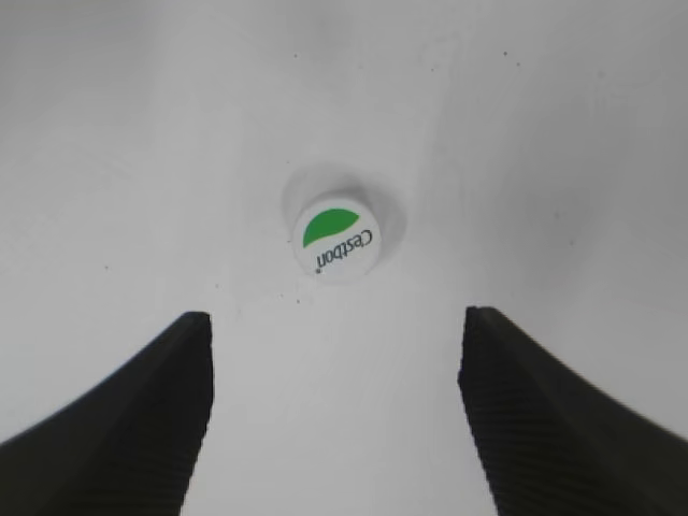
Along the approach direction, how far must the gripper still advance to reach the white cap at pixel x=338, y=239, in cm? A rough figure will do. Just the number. 6
